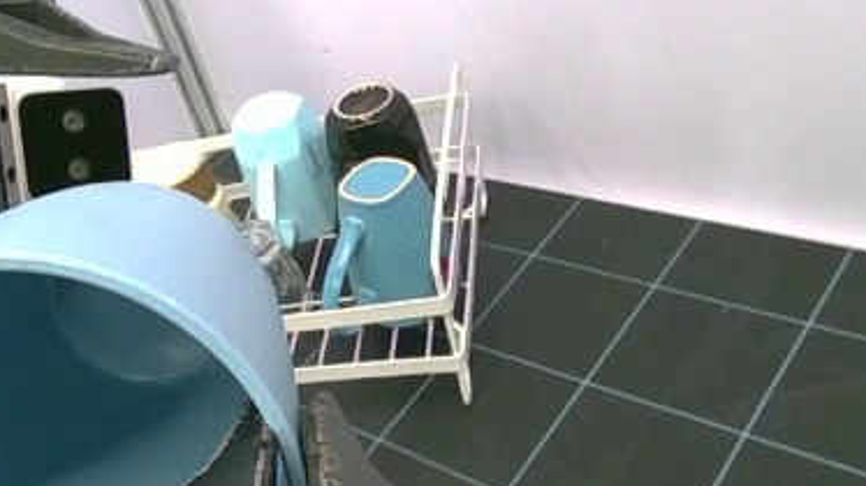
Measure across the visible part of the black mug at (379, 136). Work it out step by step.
Actual size: about 7.4 cm
Edges: (327, 136), (424, 136)
Apparent size = 424 - 327 = 97 px
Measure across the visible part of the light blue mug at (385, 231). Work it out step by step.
Actual size: about 6.3 cm
Edges: (341, 232), (434, 230)
Apparent size = sqrt((434 - 341)^2 + (232 - 230)^2) = 93 px
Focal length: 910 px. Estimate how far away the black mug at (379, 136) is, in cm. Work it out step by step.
Distance = focal length * actual size / apparent size = 910 * 7.4 / 97 = 69.4 cm
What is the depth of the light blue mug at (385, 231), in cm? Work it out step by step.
Distance = focal length * actual size / apparent size = 910 * 6.3 / 93 = 61.6 cm
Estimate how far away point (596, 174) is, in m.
0.778
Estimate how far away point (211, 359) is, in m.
0.202
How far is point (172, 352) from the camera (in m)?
0.202
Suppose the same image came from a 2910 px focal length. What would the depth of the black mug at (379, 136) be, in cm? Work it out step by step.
Distance = focal length * actual size / apparent size = 2910 * 7.4 / 97 = 222.0 cm
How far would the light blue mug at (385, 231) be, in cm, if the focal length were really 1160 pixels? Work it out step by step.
Distance = focal length * actual size / apparent size = 1160 * 6.3 / 93 = 78.6 cm
